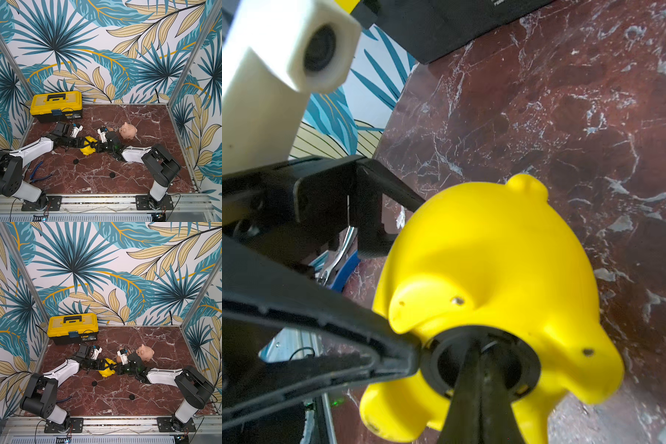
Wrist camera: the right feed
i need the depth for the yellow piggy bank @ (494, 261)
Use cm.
7.8 cm
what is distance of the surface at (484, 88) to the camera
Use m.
0.304 m
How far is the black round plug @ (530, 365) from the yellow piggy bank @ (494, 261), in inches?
1.5 in
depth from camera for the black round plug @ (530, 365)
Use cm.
8.2 cm
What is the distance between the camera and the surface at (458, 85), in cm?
35.4 cm
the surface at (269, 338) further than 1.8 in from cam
yes
